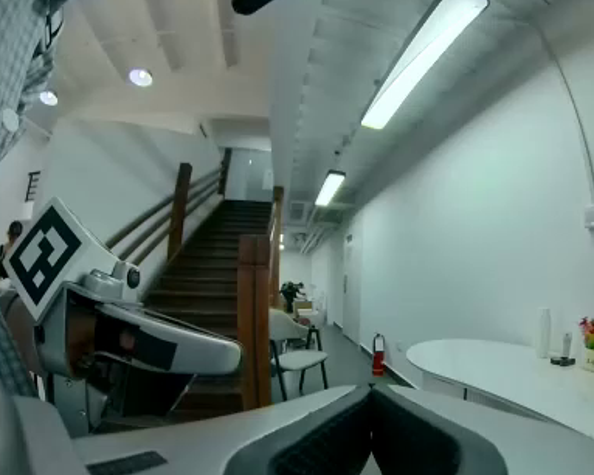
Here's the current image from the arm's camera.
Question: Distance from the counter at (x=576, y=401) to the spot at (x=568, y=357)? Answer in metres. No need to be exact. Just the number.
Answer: 0.3

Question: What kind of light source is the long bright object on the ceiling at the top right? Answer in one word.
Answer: Lamp

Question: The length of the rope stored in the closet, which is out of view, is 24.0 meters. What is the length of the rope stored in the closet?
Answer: 24.0 meters

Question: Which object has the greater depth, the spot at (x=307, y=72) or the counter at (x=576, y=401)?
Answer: spot at (x=307, y=72)

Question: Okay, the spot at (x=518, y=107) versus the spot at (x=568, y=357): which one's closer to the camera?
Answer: spot at (x=568, y=357)

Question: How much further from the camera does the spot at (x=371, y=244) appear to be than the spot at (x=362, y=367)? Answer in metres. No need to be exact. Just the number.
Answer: 0.5

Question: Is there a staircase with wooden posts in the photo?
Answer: Yes, there is.

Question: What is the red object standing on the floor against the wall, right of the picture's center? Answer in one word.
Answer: Extinguisher

